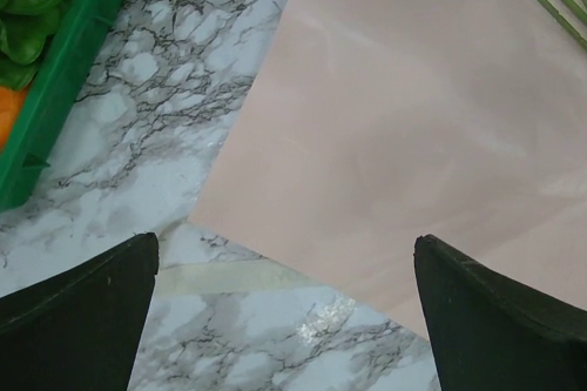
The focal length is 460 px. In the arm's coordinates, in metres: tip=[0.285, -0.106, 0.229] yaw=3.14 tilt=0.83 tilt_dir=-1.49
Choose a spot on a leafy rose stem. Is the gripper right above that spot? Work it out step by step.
Leafy rose stem: at (584, 15)
Going straight down, the gripper lands at: (321, 196)
Error right in the picture ≈ 0.190 m
Error up in the picture ≈ 0.132 m
Picture right, in the arm's axes = (cos(yaw), sin(yaw)) = (cos(3.14), sin(3.14)) = (-1.000, 0.002)
Picture up, in the arm's axes = (-sin(yaw), cos(yaw)) = (-0.002, -1.000)
Move = error right × picture right + error up × picture up = 0.190 × (-1.000, 0.002) + 0.132 × (-0.002, -1.000) = (-0.190, -0.132) m
New position = tip + move = (0.285, -0.106) + (-0.190, -0.132) = (0.095, -0.238) m
Distance to move = √((-0.190)² + (-0.132)²) = 0.231 m
Lined up (within 0.02 m)? 0.231 ≥ 0.02, so no
